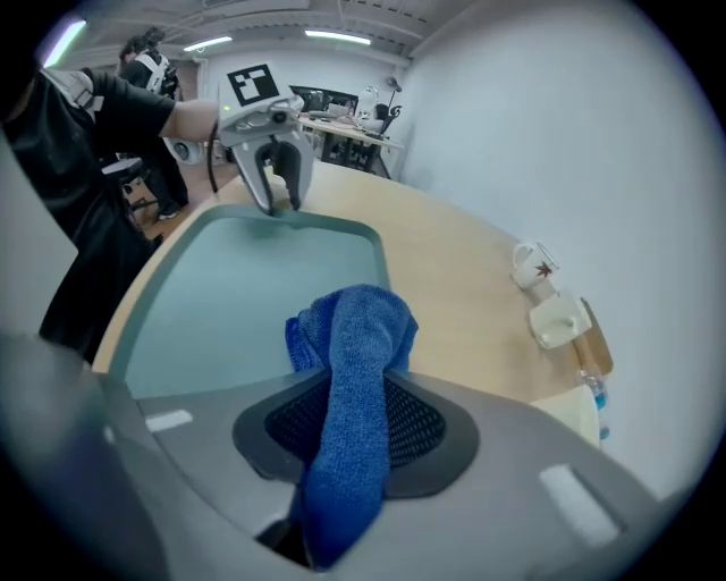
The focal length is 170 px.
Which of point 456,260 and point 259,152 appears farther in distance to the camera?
point 456,260

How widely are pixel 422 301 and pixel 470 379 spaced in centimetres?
10.1

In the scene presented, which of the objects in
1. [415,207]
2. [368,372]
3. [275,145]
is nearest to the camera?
[368,372]

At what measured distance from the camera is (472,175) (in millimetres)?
905

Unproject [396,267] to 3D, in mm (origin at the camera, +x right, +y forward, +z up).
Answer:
(45, 219, 24)

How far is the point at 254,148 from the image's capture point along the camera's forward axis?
0.155m

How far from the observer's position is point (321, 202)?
0.268m

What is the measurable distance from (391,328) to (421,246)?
0.194m

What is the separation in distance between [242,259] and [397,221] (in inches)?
9.87

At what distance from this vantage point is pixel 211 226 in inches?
6.90

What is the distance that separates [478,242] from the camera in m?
0.359

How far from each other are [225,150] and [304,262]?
0.192 m

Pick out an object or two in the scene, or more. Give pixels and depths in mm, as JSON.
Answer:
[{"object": "tray", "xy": [226, 296], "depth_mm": 133}, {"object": "cloth", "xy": [352, 330], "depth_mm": 106}]

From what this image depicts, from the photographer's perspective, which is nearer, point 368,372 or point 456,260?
point 368,372

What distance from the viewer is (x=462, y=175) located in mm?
993

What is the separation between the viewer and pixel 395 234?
10.52 inches

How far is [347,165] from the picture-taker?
1649 mm

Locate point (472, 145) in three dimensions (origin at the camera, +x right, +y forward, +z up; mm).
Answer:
(782, 879, 989)
